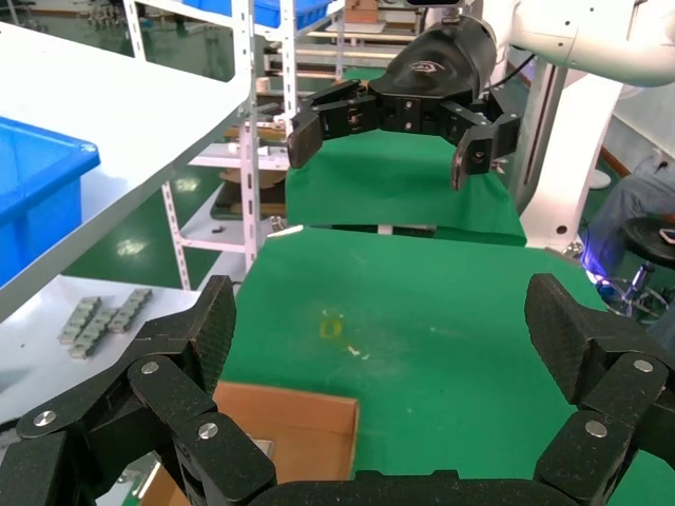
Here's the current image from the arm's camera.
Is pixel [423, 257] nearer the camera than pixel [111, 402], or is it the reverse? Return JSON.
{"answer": "pixel [111, 402]"}
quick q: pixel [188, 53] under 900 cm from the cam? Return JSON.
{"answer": true}
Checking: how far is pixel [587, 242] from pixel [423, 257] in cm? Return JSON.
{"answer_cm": 159.8}
